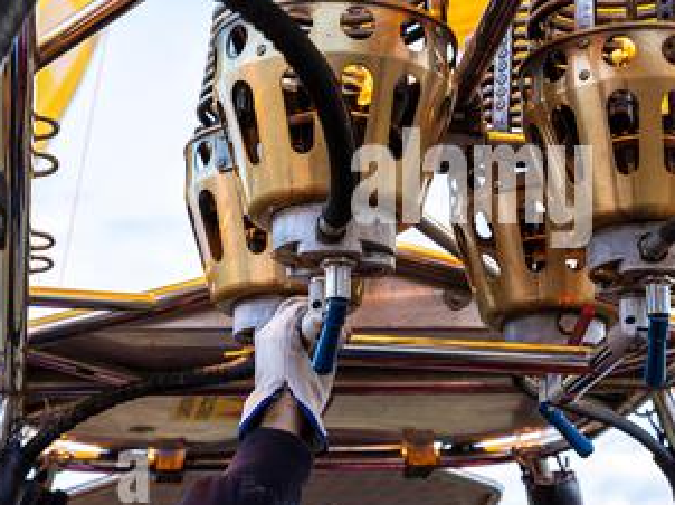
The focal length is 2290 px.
the spot at column 302, row 166 depth from viewpoint: 361 cm
the black rubber hose located at column 260, row 21 z distance from camera: 255 cm
distance camera to the white glove located at column 289, row 369: 306 cm
the spot at column 606, row 43 distance from viewpoint: 379 cm
depth reading for the spot at column 255, row 275: 433 cm
the spot at column 499, row 115 distance from viewpoint: 441 cm
